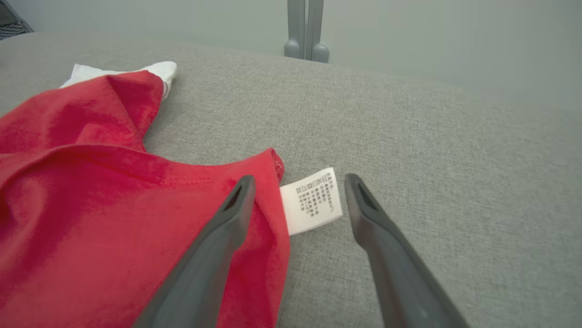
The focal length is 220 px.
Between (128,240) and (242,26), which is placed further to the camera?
(242,26)

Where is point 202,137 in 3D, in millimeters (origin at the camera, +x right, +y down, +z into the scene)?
(-71, -20, 180)

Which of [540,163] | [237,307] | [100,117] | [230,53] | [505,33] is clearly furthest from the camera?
[505,33]

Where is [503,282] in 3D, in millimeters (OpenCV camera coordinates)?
(121, 68, 123)

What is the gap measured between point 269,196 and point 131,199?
0.294 feet

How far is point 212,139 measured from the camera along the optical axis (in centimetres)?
17.9

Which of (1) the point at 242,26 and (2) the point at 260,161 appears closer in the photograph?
(2) the point at 260,161

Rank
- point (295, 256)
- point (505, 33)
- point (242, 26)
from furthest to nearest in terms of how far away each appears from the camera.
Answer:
point (242, 26) > point (505, 33) > point (295, 256)

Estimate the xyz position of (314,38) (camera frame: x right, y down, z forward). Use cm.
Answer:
(5.4, -28.4, 51.2)

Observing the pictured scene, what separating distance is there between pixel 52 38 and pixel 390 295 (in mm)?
488

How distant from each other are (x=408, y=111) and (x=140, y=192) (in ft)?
0.73

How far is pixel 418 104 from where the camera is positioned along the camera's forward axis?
0.705ft

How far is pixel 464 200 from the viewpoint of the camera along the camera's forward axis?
15.3 cm

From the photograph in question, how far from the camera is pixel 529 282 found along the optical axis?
123mm

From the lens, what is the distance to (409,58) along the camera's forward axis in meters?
0.48

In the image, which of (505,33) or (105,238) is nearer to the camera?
(105,238)

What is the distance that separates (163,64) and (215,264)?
0.735ft

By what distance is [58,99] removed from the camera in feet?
0.47

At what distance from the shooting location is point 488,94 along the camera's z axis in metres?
0.23

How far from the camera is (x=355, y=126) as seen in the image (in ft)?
0.62

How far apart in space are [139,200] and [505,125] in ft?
0.99

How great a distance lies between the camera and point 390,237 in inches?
2.88

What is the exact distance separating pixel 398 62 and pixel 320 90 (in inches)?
14.90
